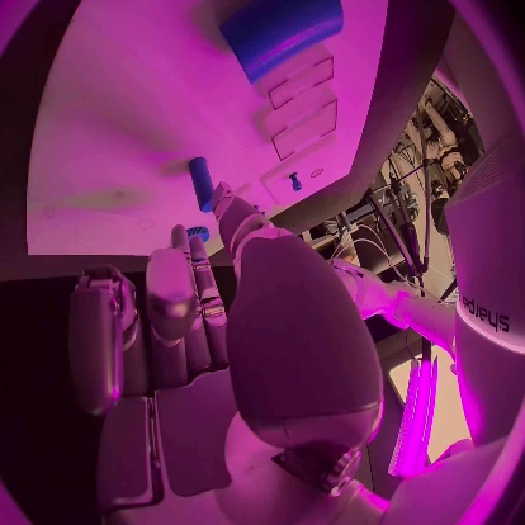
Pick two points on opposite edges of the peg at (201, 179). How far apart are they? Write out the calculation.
True size ≈ 4.4 cm
Endpoints: (195, 157), (210, 211)
Size in the image = √((210 − 195)² + (211 − 157)²) = 56 px
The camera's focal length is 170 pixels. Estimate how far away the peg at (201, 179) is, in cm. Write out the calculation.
Distance from the camera = focal length × true size ÷ size in the image = 170 × 4.4 ÷ 56 = 13.4 cm
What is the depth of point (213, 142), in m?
0.136
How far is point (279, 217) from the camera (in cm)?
39.8
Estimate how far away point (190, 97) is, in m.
0.091
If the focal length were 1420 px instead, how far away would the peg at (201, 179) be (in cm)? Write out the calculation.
Distance from the camera = focal length × true size ÷ size in the image = 1420 × 4.4 ÷ 56 = 111.6 cm
